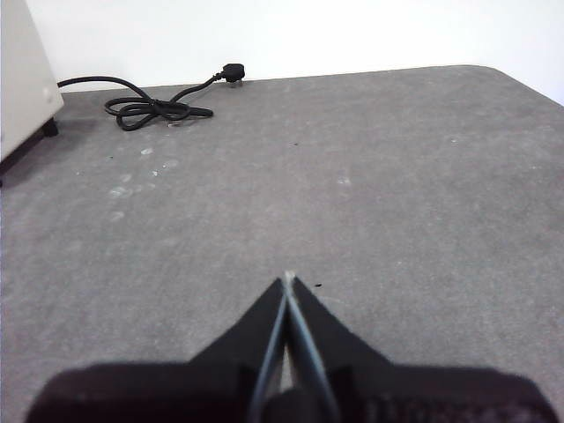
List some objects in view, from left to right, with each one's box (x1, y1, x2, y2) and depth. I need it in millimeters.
1. white appliance: [0, 0, 63, 161], 474 mm
2. black power cord: [57, 63, 245, 131], 561 mm

